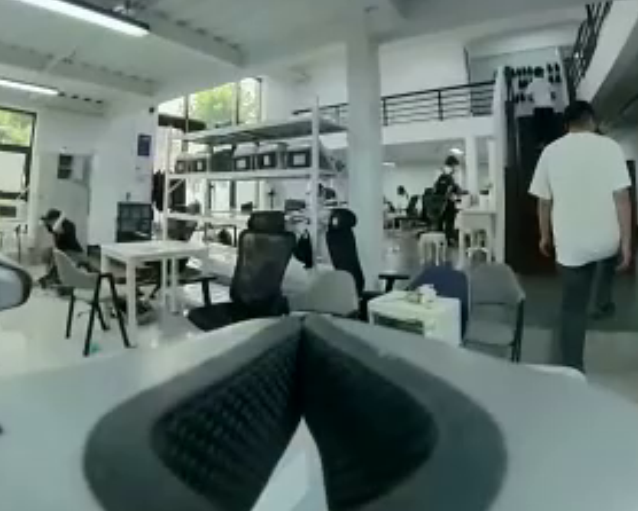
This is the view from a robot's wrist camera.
In terms of depth, which comes first from the camera: pixel <349, 296> or pixel <288, 21>?
Pixel <349, 296>.
How far off is pixel <21, 19> from whoever took this picture?
212 cm.
nearer the camera? pixel <33, 321> or pixel <212, 83>
Pixel <33, 321>.
How much distance separates the camera from pixel <377, 170>?
278 cm.
